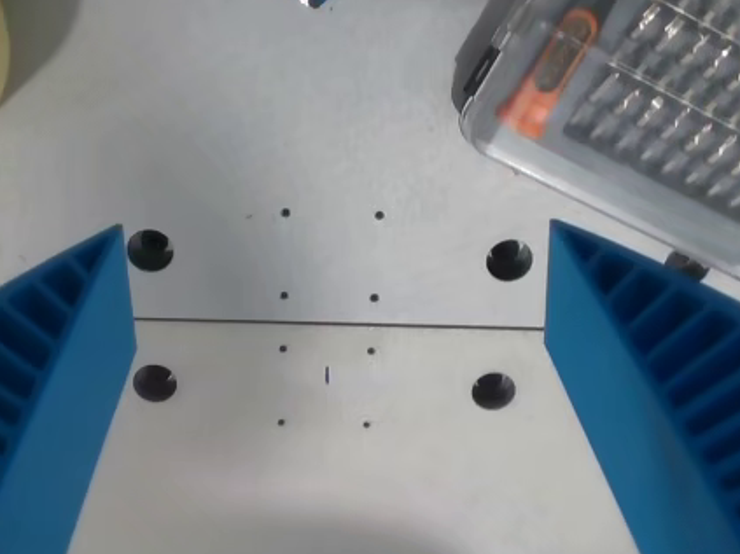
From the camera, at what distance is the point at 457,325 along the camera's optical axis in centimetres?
42.7

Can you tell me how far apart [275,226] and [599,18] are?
14.0 centimetres

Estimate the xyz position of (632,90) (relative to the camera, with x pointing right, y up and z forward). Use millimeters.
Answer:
(90, 65, 366)

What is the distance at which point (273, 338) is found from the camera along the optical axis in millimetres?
425

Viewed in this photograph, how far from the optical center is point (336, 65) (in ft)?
1.232

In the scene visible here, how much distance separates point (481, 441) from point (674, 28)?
0.188 m

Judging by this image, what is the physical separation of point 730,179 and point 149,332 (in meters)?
0.228

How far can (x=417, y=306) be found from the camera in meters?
0.421

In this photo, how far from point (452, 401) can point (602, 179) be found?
0.383 ft

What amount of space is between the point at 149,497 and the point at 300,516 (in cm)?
6.5

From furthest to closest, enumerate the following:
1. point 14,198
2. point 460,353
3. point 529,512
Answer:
point 529,512
point 460,353
point 14,198

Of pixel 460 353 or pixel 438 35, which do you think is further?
pixel 460 353

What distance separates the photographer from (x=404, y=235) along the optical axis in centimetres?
40.7

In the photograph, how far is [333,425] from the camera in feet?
1.459

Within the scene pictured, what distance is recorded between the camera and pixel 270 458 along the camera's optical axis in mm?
451

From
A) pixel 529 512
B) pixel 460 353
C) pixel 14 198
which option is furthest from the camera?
pixel 529 512

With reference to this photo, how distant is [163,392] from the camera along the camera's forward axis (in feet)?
1.429

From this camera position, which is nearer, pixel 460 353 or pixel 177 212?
pixel 177 212

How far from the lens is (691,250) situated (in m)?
0.396

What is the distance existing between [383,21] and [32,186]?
144 mm

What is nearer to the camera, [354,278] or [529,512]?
[354,278]

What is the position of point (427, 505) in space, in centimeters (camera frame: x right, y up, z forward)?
(2.5, -9.9, 46.4)

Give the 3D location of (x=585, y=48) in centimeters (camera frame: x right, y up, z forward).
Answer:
(7.3, 7.8, 35.9)
